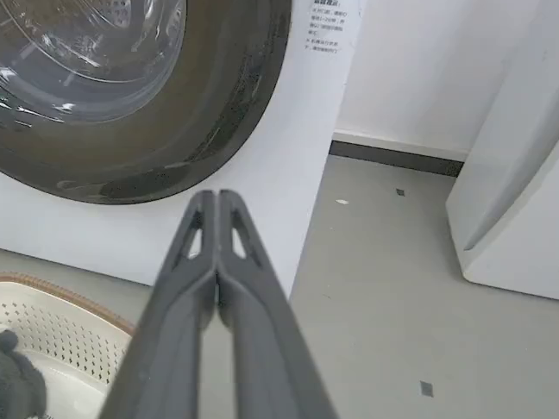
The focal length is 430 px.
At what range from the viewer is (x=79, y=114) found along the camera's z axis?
476mm

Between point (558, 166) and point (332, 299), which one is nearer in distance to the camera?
point (558, 166)

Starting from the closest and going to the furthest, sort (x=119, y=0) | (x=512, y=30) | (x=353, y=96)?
1. (x=119, y=0)
2. (x=512, y=30)
3. (x=353, y=96)

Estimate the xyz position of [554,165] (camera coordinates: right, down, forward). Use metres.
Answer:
(0.362, -0.061, 0.616)

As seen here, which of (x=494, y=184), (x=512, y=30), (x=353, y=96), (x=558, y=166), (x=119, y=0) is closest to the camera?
(x=119, y=0)

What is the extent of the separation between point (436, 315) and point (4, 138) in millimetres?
712

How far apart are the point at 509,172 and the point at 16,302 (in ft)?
2.416

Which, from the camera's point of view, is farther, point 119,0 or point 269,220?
point 269,220

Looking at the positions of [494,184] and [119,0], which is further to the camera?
[494,184]

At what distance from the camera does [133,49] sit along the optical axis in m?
0.457

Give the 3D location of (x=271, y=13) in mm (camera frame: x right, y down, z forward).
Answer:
(-6, -156, 328)

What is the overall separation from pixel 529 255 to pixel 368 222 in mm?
279

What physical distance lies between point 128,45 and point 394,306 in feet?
1.941

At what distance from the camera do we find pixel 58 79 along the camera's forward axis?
19.24 inches

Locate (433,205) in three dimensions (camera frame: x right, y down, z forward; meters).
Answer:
(0.328, -0.011, 0.981)

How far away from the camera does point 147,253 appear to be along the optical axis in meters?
0.619

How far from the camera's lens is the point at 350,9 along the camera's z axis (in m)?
0.362

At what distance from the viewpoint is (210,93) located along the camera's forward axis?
39.0cm

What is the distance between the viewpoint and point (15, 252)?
673 millimetres

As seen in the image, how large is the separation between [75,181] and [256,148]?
22.4 cm

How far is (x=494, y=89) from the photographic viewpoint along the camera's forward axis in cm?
91.8

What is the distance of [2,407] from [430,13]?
3.012ft

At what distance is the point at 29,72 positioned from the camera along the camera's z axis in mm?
480
